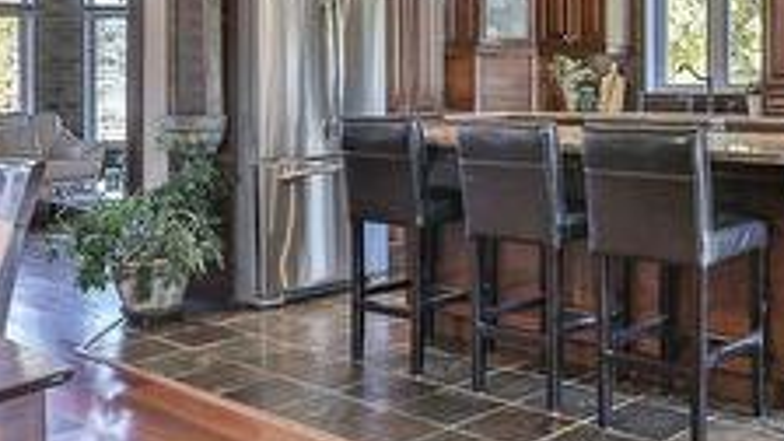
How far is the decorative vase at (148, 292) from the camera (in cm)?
485.5
